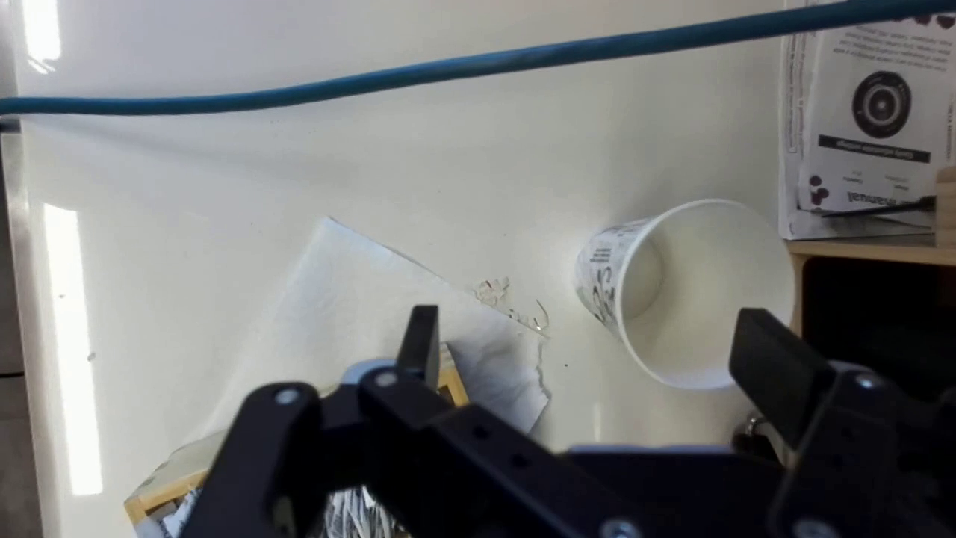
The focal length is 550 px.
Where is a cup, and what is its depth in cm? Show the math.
Location: (685, 266)
Edges: (626, 347), (754, 212)
Apparent size = sqrt((754 - 626)^2 + (347 - 212)^2) = 186 px
Actual size ≈ 11.3 cm
Depth = focal length * actual size / apparent size = 550 * 11.3 / 186 = 33.4 cm
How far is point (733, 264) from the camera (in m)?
0.32
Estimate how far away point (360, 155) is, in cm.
33.4
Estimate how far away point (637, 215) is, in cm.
36.8
